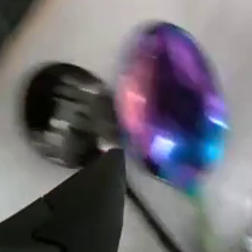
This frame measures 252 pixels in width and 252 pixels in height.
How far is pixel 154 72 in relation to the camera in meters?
0.122

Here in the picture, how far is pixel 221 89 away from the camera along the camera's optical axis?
0.174 meters

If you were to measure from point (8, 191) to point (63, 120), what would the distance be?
0.035m

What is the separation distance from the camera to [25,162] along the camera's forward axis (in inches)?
6.59

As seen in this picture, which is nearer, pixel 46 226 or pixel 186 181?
pixel 46 226

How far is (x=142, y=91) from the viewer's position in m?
0.122

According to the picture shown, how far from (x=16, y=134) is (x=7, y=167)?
0.014m

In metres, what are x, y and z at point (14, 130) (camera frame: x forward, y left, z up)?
(0.171, 0.046, -0.002)

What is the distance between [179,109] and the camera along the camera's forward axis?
4.74 inches

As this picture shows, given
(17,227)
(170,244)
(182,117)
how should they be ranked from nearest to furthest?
(17,227), (182,117), (170,244)

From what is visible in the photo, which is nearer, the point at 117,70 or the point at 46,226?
the point at 46,226

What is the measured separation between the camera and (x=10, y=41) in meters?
0.175

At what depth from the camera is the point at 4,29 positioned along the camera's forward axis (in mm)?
167

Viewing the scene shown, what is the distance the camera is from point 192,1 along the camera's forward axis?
0.185m

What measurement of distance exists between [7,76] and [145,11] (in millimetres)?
69

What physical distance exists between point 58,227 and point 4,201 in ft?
0.345

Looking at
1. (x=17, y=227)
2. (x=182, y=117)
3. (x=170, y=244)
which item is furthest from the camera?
(x=170, y=244)

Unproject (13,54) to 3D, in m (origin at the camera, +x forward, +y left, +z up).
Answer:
(0.179, 0.050, 0.032)

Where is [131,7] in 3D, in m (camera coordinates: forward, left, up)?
(0.184, -0.003, 0.056)

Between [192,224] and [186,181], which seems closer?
[186,181]

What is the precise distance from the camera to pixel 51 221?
0.223 ft

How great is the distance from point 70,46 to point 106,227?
10.9cm

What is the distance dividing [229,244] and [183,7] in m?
0.108
